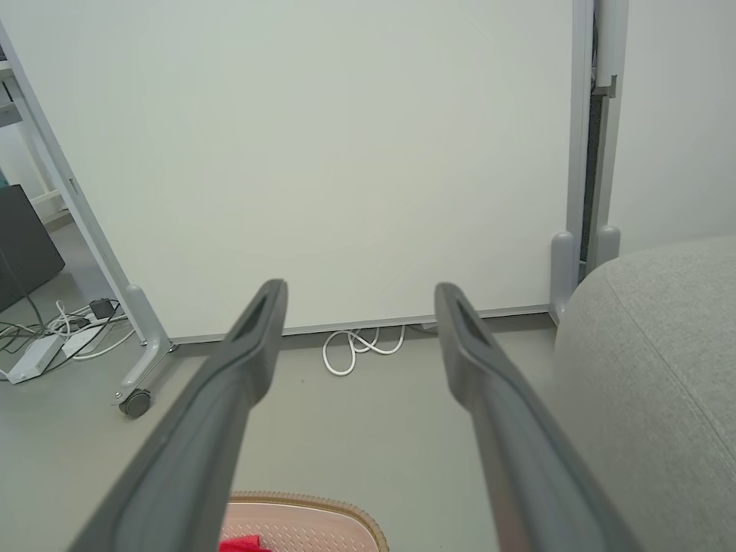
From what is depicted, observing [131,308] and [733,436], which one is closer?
[733,436]

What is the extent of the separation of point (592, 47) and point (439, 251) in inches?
16.17

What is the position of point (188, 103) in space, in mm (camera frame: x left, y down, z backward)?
(324, -312, -666)

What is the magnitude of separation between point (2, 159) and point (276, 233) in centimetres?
233.7

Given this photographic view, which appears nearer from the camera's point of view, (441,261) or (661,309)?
(661,309)

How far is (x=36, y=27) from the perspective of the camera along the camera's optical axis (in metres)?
0.624

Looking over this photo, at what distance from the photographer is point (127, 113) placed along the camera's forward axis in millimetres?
686

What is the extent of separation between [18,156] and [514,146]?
2.823 metres

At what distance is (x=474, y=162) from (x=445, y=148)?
0.186 feet

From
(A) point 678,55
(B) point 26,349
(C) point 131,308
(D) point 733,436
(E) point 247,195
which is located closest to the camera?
(D) point 733,436

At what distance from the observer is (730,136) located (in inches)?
23.20

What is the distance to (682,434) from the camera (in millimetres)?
247

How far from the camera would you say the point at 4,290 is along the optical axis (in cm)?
156.2

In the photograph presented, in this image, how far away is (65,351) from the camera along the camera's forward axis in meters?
1.140

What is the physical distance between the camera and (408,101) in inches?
24.62

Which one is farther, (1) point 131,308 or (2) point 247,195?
(1) point 131,308

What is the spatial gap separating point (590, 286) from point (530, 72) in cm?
37.0

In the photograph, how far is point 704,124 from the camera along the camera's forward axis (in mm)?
586

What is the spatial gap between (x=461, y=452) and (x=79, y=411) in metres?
0.910

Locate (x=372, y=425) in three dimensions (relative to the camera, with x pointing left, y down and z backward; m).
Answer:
(-0.009, 0.281, -0.704)

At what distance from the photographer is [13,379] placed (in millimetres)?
1051

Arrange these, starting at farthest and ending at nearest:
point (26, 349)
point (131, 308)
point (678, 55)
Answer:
point (26, 349), point (131, 308), point (678, 55)

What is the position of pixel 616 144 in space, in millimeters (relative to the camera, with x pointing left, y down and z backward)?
(-418, -222, -620)
